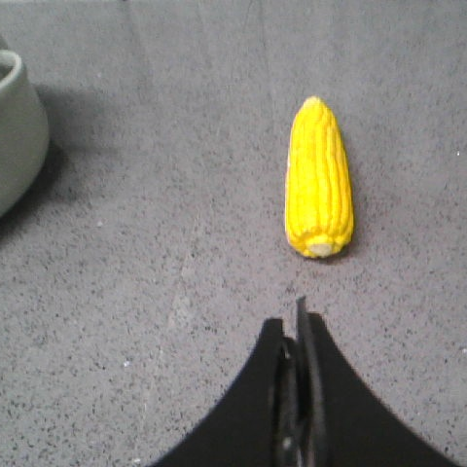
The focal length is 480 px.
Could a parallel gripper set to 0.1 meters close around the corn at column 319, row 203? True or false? true
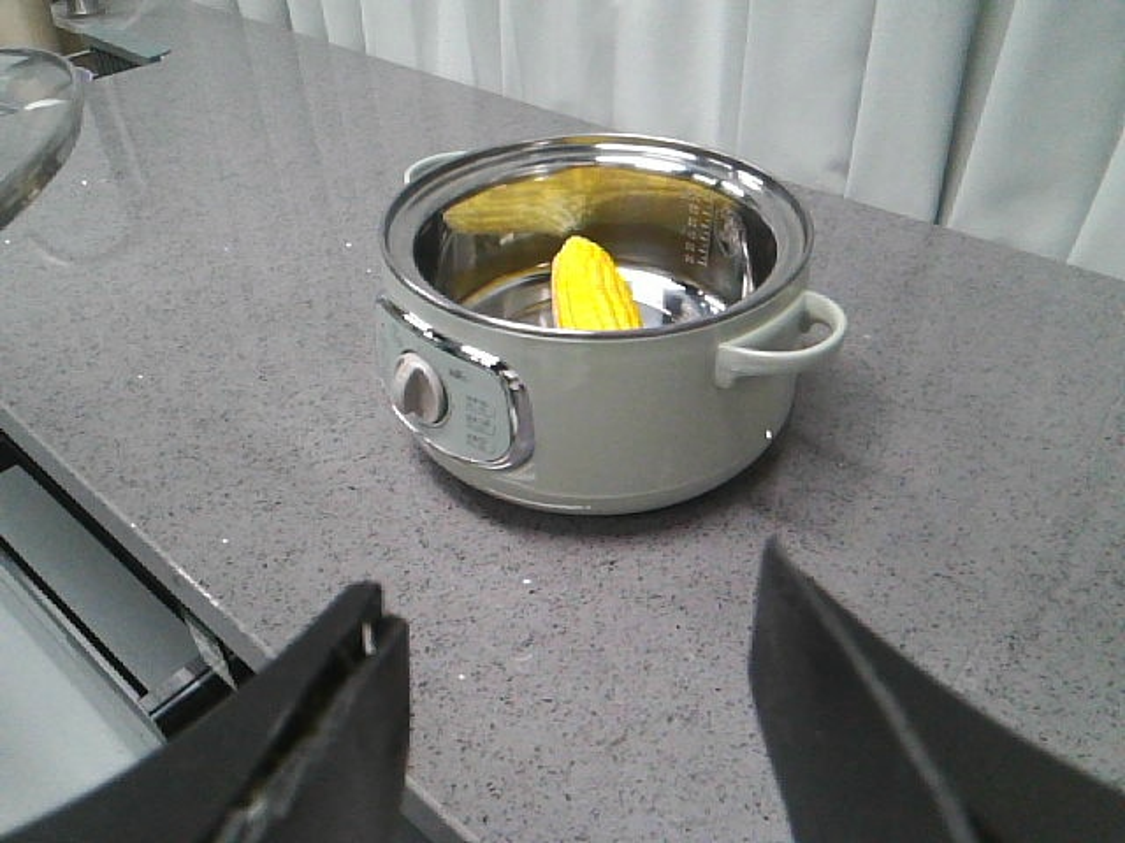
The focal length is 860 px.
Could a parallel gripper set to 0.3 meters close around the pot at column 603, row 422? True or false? true
